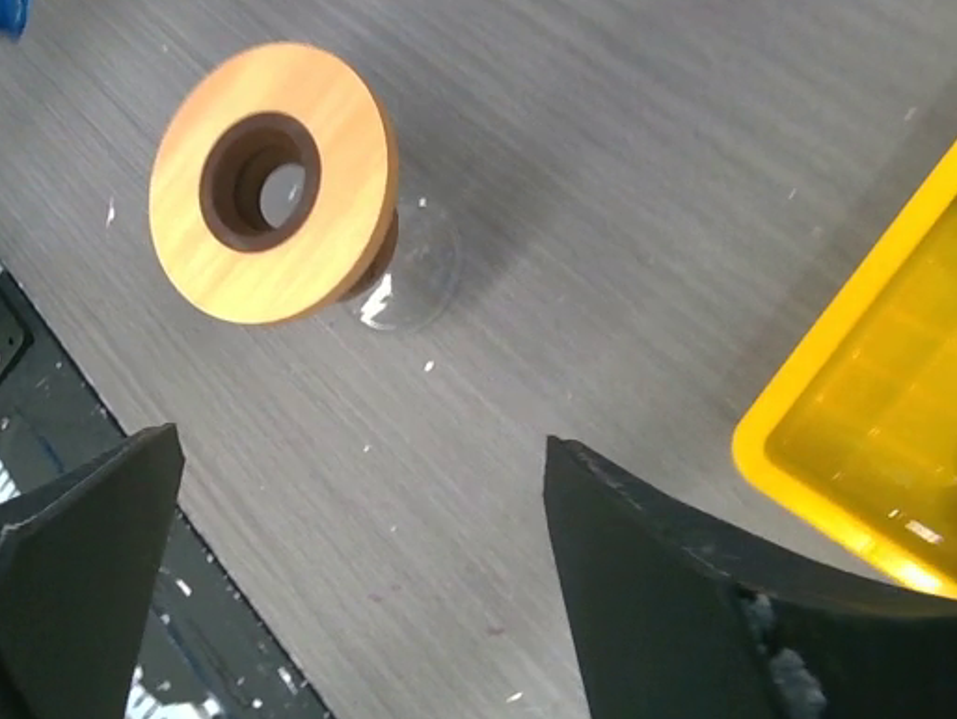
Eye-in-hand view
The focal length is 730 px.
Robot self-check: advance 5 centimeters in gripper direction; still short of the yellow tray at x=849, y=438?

Yes.

